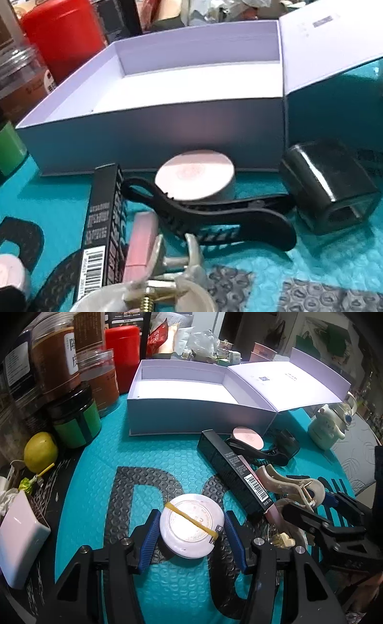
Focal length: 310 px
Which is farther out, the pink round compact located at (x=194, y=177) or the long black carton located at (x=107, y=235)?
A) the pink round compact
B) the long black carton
A)
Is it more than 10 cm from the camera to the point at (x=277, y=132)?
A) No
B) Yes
B)
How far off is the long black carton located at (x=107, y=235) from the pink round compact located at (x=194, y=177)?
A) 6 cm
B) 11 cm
A)
